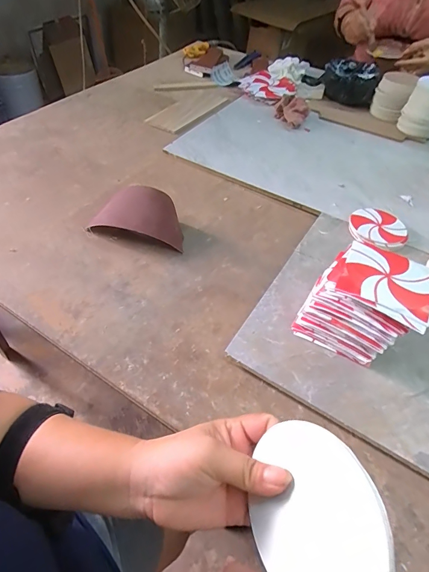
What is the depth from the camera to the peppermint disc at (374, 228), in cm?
66.9
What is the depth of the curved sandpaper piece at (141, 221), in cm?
64.8
